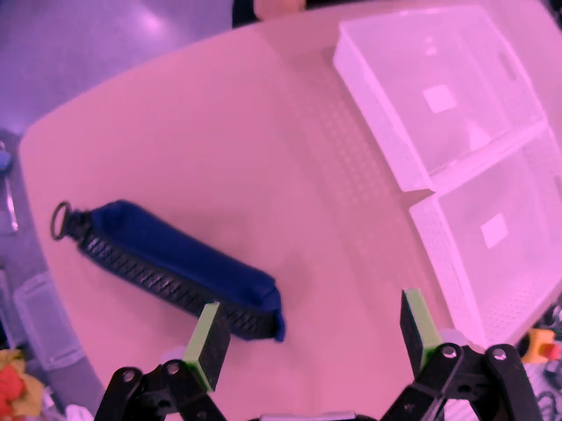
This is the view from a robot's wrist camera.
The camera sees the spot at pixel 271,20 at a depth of 407 mm.
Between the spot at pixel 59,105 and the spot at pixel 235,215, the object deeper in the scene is the spot at pixel 59,105.
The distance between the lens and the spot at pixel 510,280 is 398 mm.
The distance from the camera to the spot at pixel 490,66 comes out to 402 mm.
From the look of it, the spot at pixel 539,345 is 491 mm from the camera.
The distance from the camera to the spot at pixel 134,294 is 323 mm.
